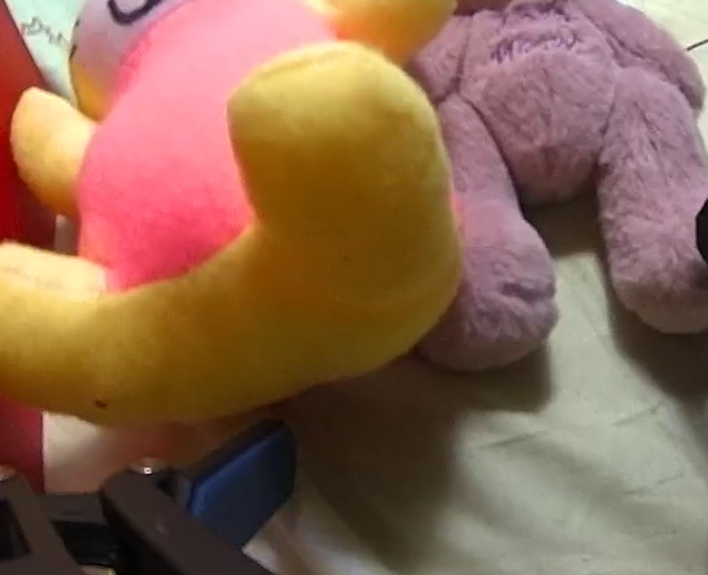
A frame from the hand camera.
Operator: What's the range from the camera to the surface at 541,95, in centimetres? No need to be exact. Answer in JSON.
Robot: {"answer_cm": 17}
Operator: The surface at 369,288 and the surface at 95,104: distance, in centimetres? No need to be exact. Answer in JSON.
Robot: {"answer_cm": 11}
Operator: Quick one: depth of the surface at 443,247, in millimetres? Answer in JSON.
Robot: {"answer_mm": 127}
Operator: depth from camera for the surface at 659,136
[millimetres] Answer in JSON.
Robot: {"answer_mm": 169}
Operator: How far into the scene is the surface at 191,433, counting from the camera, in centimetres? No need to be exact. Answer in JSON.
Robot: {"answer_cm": 18}
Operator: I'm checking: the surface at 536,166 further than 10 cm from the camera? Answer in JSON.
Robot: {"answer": true}
